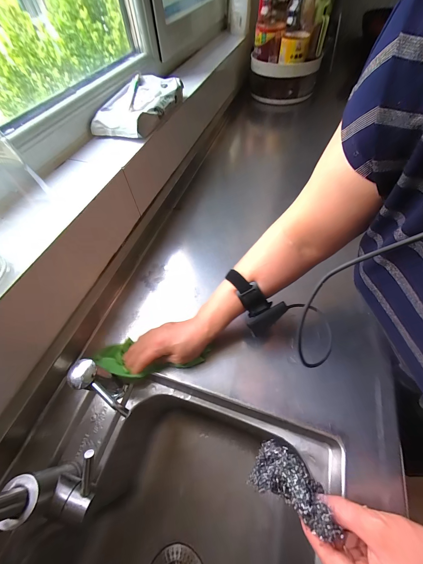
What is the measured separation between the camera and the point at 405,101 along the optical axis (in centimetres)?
15.4

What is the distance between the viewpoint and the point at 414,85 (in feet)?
0.485

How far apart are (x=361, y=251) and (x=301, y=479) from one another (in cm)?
26.0

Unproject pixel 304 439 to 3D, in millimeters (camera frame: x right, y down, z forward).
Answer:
(144, 245, 345)

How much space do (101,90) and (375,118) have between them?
59.0cm

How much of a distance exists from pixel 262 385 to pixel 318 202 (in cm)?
29.2

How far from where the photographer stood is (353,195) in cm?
22.5

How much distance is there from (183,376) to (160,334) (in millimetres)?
88

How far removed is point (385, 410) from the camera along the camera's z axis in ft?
1.147

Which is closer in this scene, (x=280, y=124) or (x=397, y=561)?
(x=397, y=561)

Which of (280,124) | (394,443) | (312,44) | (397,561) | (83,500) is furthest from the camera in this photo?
(280,124)

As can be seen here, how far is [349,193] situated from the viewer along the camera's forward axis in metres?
0.225

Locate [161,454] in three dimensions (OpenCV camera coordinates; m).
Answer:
(-0.110, 0.380, 0.489)

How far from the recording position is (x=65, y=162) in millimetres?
444

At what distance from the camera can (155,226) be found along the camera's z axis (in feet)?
1.828

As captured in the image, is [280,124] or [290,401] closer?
[290,401]

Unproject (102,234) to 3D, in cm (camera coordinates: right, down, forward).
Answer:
(-32.7, -14.3, 66.6)

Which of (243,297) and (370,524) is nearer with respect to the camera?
(370,524)

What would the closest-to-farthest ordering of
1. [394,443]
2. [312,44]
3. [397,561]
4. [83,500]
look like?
[397,561], [83,500], [394,443], [312,44]

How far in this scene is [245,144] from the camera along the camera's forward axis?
1.083m

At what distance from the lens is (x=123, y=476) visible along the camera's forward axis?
457 millimetres

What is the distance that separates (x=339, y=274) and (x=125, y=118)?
2.009 feet

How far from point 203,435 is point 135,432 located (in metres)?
0.150
